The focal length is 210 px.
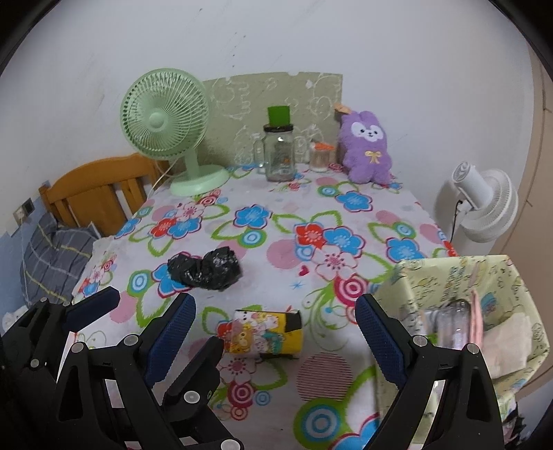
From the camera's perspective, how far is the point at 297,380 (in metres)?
0.178

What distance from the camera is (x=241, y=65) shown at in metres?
0.439

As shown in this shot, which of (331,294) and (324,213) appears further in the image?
(324,213)

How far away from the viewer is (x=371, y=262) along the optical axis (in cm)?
29.2

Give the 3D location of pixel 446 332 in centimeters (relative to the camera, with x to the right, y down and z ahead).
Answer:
(17.0, 9.4, 14.3)

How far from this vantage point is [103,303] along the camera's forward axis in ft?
0.385

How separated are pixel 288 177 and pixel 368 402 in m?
0.476

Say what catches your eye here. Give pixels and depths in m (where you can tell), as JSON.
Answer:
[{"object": "yellow packet", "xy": [264, 332], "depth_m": 0.199}, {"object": "clear bottle", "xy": [449, 329]}, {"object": "black bag", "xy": [204, 267], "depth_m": 0.270}, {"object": "pink sheet", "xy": [477, 322]}, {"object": "purple plush", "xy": [366, 152], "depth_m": 0.461}, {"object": "bin", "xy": [446, 277], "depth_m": 0.162}]

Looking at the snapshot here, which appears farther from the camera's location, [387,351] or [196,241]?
[196,241]

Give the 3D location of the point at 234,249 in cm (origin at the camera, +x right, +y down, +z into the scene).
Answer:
(-6.4, 1.9, 33.4)

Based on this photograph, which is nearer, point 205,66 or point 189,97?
point 189,97

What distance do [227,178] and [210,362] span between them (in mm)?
517

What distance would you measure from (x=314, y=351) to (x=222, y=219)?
0.293 meters

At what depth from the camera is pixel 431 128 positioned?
0.493m

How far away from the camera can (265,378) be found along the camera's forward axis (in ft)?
0.596

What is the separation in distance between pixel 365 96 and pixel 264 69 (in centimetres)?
29.5

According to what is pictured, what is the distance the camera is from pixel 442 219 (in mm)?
711

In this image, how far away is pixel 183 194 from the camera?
49.8cm
